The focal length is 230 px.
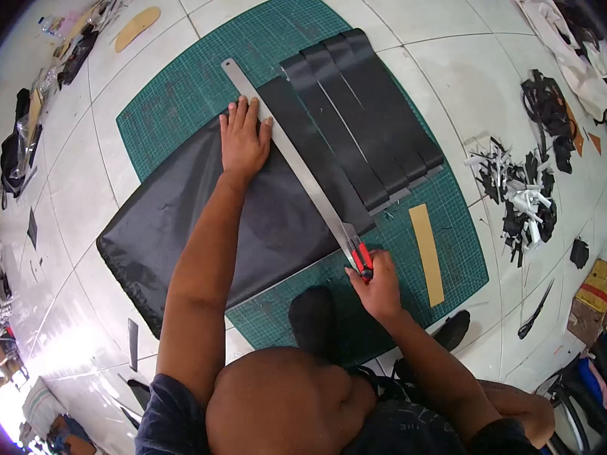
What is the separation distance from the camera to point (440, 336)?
0.479 m

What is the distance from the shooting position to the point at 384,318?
0.372 metres

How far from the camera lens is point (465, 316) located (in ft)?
1.515

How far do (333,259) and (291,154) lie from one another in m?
0.220

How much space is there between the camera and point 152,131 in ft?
1.409

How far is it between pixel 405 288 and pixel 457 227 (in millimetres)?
183

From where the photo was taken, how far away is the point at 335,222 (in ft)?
1.396

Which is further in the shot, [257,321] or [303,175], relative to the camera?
[257,321]

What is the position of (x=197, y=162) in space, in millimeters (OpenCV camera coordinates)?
(-215, -134, 429)

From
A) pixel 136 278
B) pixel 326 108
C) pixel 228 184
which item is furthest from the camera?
pixel 136 278

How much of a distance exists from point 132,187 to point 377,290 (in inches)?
22.50

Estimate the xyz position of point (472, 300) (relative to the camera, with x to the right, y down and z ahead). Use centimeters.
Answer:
(43.5, 18.6, 46.3)

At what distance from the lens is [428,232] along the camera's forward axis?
43.9cm

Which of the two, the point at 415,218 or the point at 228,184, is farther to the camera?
the point at 415,218

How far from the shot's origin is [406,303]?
46.8 cm

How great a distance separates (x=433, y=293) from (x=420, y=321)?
0.078 metres

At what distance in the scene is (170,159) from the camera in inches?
16.97

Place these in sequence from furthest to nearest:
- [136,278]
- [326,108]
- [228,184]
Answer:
[136,278]
[326,108]
[228,184]

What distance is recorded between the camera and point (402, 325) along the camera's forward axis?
0.351m

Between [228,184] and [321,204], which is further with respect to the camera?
[321,204]

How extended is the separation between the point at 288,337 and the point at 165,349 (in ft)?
1.127

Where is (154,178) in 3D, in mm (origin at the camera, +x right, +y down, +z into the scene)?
(-333, -110, 435)

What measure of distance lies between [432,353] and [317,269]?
0.277 m
